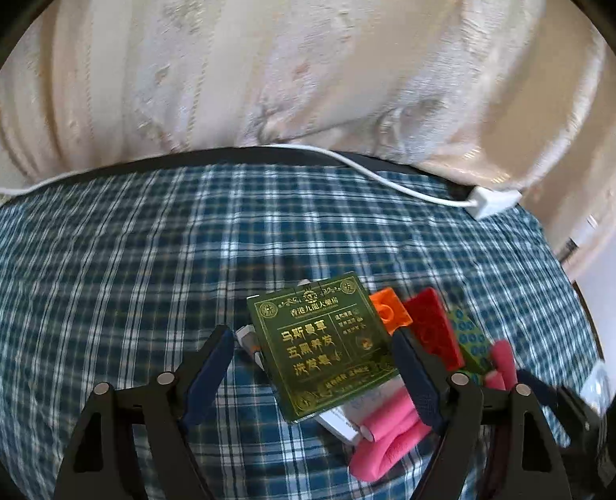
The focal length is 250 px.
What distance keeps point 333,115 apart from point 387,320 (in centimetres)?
24.5

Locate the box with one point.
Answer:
(322, 347)

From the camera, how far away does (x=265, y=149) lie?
314 millimetres

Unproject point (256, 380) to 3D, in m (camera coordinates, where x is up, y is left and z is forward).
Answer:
(-0.083, 0.034, 0.138)

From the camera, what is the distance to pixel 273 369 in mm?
100

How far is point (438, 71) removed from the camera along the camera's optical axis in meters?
0.174

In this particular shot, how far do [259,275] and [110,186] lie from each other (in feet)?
0.827

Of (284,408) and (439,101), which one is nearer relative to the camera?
(284,408)

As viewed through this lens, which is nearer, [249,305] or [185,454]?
[185,454]

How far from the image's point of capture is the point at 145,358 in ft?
0.429

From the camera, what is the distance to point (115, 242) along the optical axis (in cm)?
18.6

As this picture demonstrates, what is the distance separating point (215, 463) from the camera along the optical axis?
0.315ft

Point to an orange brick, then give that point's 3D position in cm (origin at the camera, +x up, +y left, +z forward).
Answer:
(389, 311), at (-4.3, -5.8, 16.3)

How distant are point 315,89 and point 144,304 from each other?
0.936 feet

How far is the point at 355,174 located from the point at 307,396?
0.282 m

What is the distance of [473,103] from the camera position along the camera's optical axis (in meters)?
0.227

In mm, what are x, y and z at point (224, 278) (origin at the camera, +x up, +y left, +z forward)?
(-22, 66, 183)

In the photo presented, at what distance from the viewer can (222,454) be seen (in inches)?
3.99

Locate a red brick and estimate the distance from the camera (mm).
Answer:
[431, 329], 152 mm
